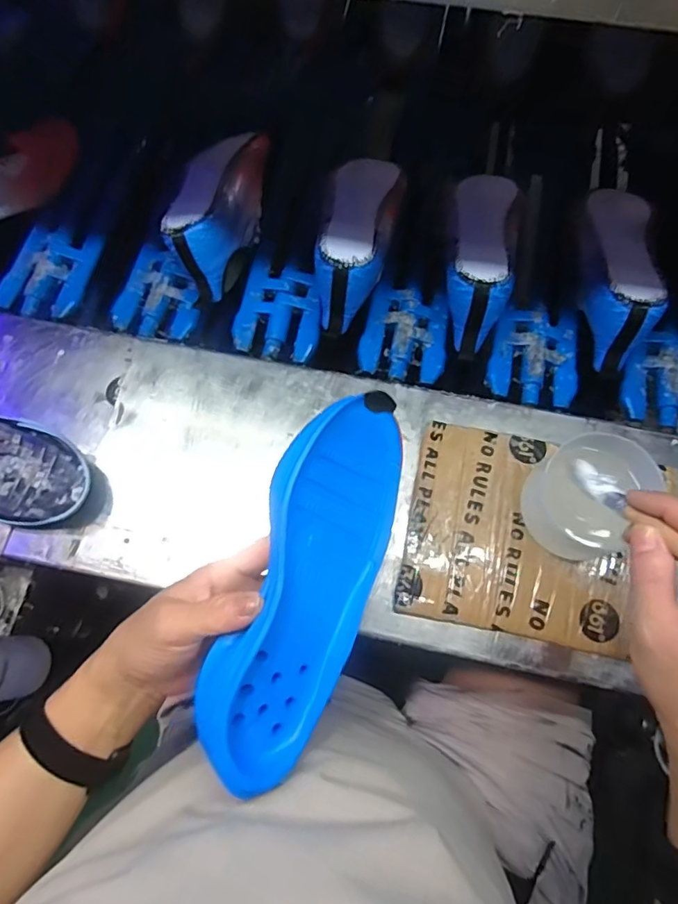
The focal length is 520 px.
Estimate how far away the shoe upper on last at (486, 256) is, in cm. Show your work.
Edge pixels: (486, 175), (471, 359)
Actual size ≈ 19.8 cm
Size in pixels = sqrt((486 - 471)^2 + (359 - 175)^2) = 185 px
Depth = focal length * actual size / size in pixels = 520 * 19.8 / 185 = 55.7 cm
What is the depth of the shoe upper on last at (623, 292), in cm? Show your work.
Edge pixels: (617, 189), (617, 372)
Actual size ≈ 19.2 cm
Size in pixels = 372 - 189 = 183 px
Depth = focal length * actual size / size in pixels = 520 * 19.2 / 183 = 54.6 cm
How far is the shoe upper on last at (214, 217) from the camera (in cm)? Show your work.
Edge pixels: (263, 134), (192, 277)
Actual size ≈ 17.8 cm
Size in pixels = sqrt((263 - 192)^2 + (277 - 134)^2) = 160 px
Depth = focal length * actual size / size in pixels = 520 * 17.8 / 160 = 57.9 cm
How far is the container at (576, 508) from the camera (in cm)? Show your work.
Edge pixels: (628, 438), (549, 552)
Actual size ≈ 11.6 cm
Size in pixels = sqrt((628 - 549)^2 + (552 - 438)^2) = 139 px
Depth = focal length * actual size / size in pixels = 520 * 11.6 / 139 = 43.4 cm
